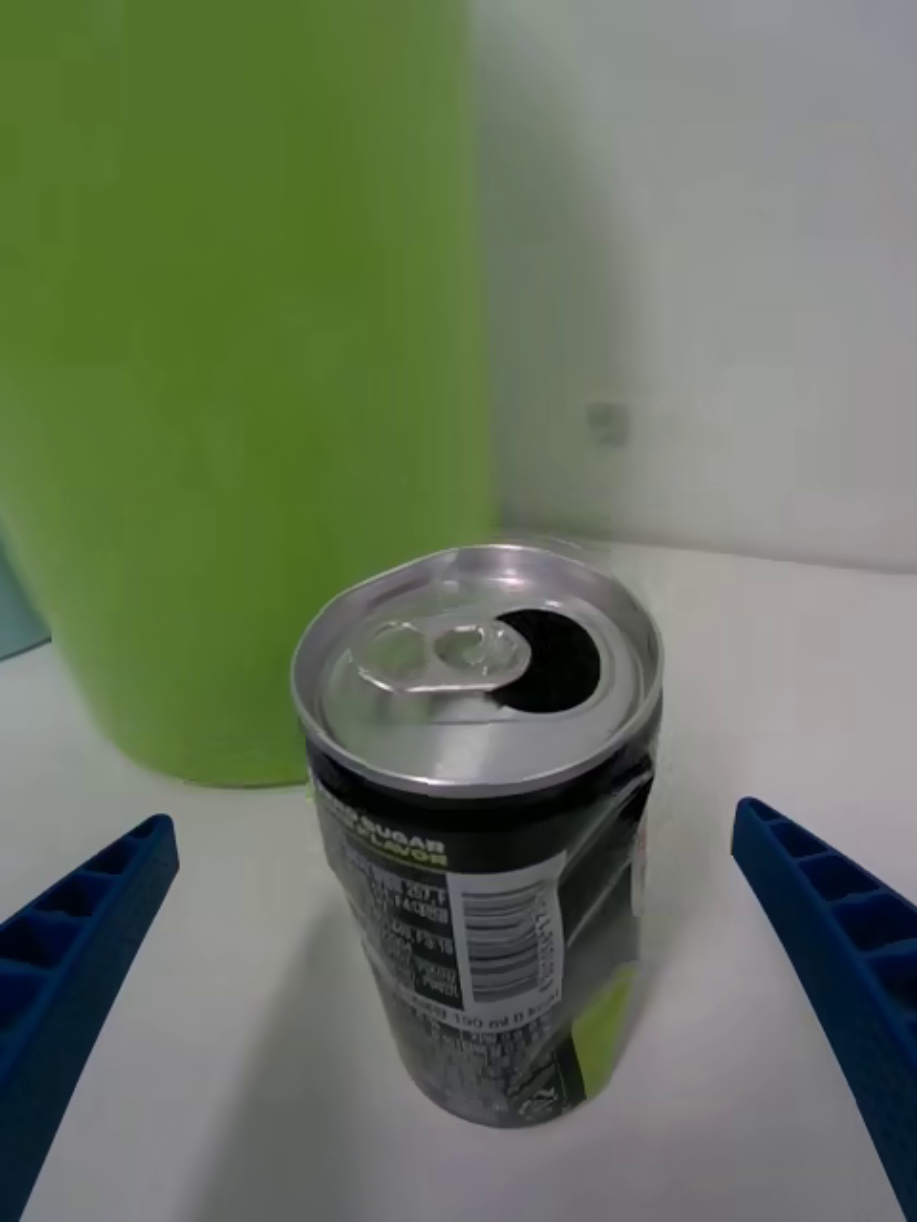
What's the range from the camera to the aluminum can?
1) 16.6 cm
2) 9.1 cm
Answer: 2
is the aluminum can over 3 cm wide
1) No
2) Yes
Answer: 2
